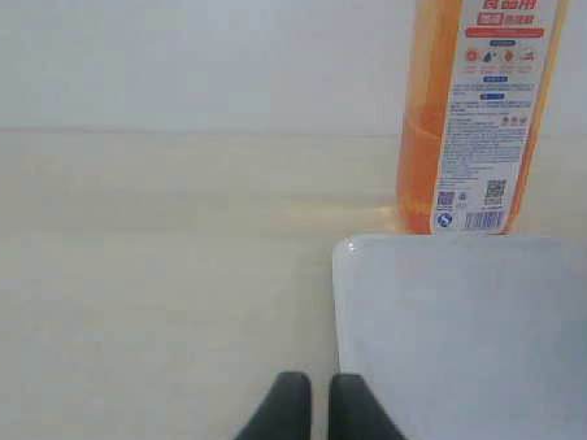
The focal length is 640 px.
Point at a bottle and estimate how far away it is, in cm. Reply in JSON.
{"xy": [483, 52], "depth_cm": 40.6}
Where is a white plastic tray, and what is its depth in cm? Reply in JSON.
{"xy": [501, 348], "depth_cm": 38.8}
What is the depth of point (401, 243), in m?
0.477
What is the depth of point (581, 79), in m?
0.639
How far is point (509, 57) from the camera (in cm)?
40.8
